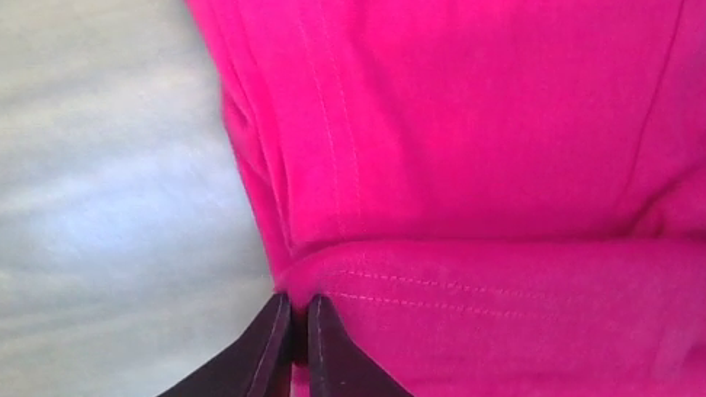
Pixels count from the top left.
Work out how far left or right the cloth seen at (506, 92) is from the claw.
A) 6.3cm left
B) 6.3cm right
B
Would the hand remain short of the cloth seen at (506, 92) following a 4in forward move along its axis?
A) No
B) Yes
A
